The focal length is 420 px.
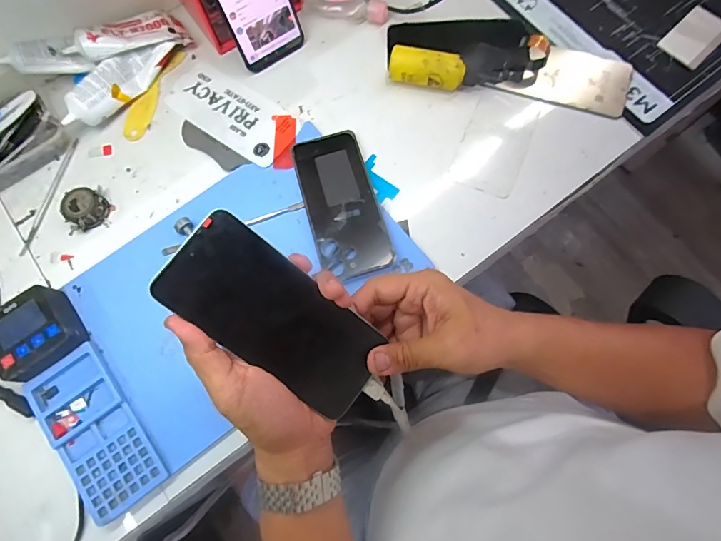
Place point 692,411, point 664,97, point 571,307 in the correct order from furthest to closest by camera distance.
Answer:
point 571,307 > point 664,97 > point 692,411

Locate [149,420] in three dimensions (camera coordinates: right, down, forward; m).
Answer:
(-0.195, 0.139, 0.391)

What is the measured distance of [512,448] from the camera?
0.337m

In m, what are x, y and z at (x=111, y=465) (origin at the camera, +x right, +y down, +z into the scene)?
(-0.223, 0.175, 0.379)

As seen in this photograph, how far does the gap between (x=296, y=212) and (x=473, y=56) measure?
0.275m

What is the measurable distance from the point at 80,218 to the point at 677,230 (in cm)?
140.9

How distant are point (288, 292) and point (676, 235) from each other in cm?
129.4

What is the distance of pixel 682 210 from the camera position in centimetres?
122.9

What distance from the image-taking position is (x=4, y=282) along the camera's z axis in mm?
436

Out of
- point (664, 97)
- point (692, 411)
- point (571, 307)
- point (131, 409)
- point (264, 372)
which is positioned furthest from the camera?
point (571, 307)

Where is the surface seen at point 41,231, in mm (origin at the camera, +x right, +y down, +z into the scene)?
(-342, -42, 452)

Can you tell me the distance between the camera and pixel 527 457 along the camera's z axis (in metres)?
0.319

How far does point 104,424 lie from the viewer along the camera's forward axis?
38.8 cm

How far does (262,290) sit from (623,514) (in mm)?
251

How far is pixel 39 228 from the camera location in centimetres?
45.3

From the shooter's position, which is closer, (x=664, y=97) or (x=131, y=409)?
(x=131, y=409)

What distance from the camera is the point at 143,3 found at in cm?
50.0

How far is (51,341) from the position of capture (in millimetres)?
386

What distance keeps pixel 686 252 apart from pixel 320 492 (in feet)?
4.345

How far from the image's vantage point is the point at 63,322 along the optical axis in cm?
39.0

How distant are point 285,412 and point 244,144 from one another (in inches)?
11.95

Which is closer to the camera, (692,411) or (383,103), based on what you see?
(692,411)

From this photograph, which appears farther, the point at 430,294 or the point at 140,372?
the point at 140,372
